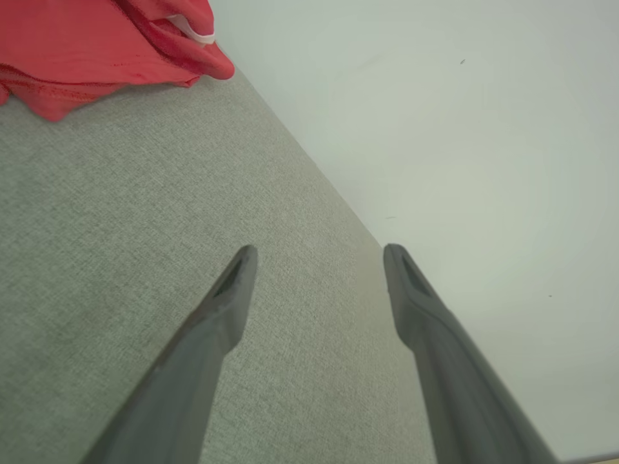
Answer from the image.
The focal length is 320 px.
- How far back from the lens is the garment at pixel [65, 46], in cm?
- Approximately 16.7 cm
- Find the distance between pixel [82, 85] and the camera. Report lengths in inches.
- Approximately 6.8 in
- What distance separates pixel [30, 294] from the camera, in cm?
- Approximately 13.1 cm
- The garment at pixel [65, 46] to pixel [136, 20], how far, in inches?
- Approximately 2.8 in
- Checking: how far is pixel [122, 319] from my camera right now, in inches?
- Approximately 6.0 in
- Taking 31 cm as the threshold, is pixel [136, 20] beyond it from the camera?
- No
